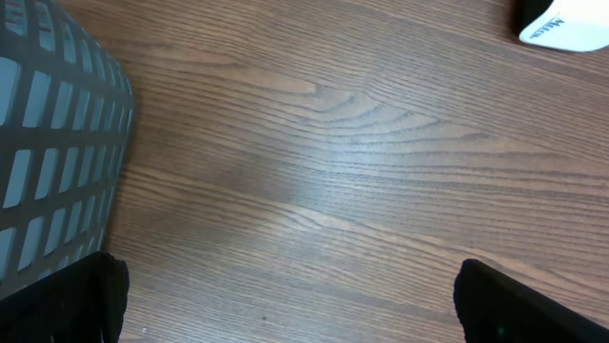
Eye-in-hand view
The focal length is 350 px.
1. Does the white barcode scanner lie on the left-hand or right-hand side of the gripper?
right
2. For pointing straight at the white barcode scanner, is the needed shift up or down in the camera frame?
up
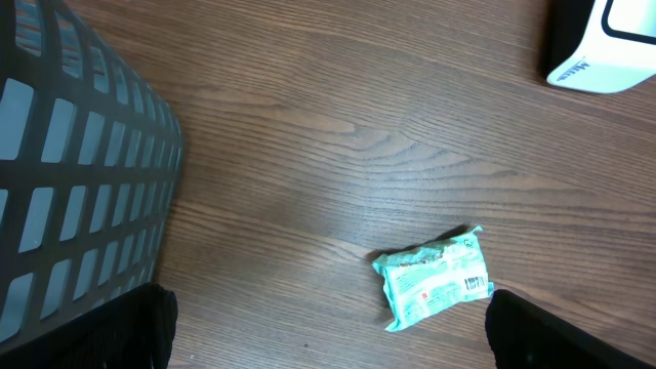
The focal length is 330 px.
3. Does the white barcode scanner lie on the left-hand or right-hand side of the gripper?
right
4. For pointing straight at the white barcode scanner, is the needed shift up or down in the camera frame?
up
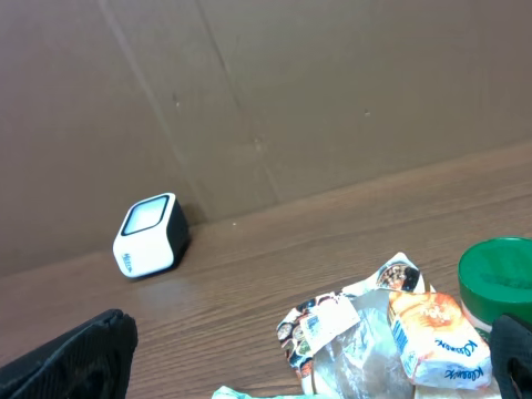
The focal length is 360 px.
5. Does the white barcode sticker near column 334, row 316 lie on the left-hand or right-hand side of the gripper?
right
